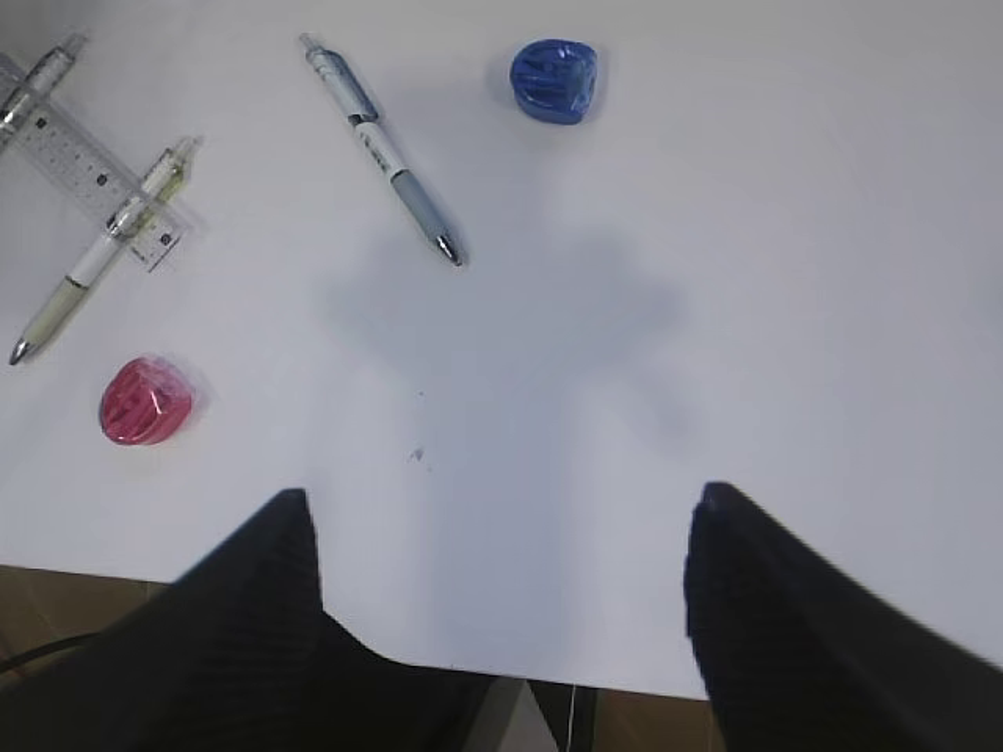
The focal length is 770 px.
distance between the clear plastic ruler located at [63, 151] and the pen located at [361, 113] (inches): 6.5
